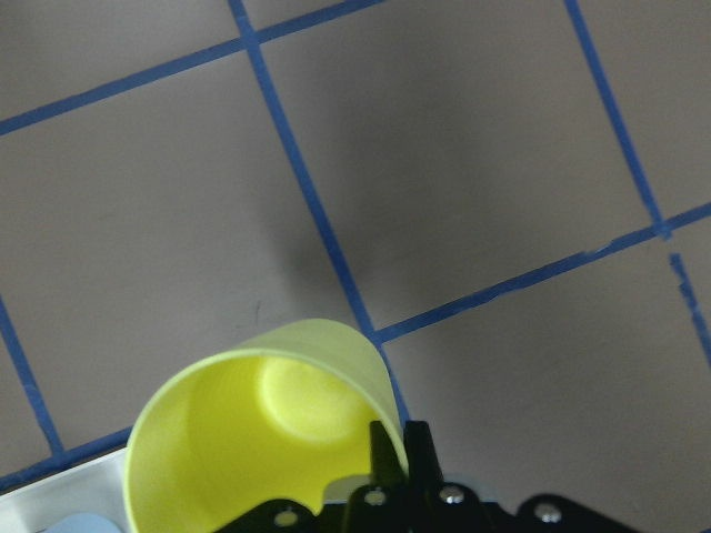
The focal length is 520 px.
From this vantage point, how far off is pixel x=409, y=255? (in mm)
384 mm

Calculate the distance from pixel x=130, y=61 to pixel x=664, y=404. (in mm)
475 mm

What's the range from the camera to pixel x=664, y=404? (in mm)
396 mm

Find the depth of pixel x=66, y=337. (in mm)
370 mm

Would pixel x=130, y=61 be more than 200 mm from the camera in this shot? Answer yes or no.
Yes

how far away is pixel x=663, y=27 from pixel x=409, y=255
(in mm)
265 mm

